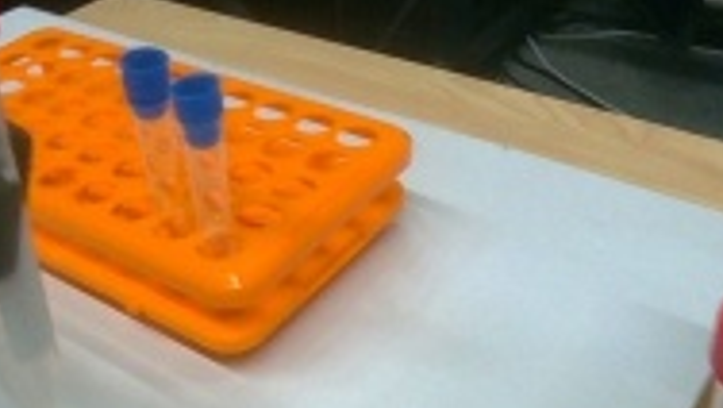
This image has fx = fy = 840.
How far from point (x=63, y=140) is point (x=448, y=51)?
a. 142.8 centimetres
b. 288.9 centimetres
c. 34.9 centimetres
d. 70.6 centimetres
a.
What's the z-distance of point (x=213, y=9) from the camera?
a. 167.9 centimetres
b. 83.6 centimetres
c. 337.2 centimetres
a.
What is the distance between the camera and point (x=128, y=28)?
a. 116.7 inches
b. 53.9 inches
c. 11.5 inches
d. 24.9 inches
d.
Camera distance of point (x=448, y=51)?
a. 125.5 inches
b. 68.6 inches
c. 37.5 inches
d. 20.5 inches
b.
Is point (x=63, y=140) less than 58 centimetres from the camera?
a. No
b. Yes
b.
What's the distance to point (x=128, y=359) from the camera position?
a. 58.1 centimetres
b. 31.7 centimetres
b.
